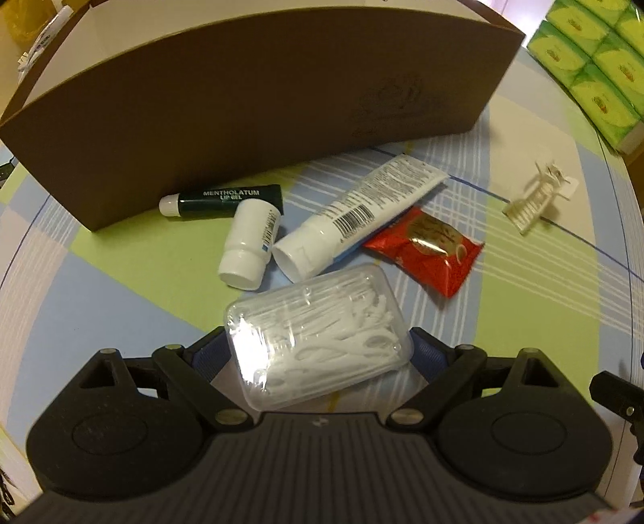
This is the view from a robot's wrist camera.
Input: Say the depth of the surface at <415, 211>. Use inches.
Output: 7.3in
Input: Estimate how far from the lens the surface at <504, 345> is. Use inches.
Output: 6.5in
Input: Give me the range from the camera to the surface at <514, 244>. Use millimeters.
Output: 195mm
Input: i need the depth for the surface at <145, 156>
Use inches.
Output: 5.7in
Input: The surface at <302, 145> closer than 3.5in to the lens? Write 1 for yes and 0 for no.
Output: 0
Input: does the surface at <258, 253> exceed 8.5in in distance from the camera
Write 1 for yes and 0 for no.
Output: 0
